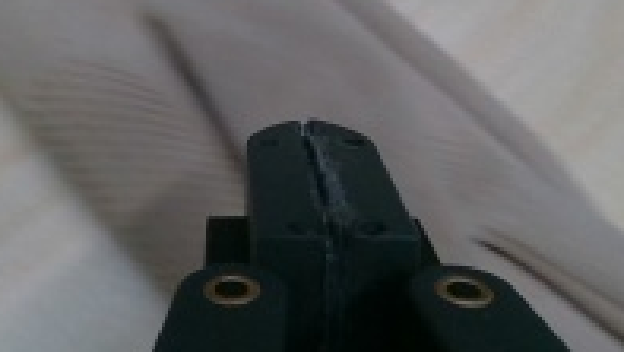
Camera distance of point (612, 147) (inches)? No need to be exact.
7
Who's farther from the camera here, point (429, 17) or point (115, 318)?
point (429, 17)
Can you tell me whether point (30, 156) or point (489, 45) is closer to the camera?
point (30, 156)
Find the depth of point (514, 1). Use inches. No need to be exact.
7
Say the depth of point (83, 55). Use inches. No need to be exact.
6
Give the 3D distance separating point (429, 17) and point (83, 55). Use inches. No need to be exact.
3
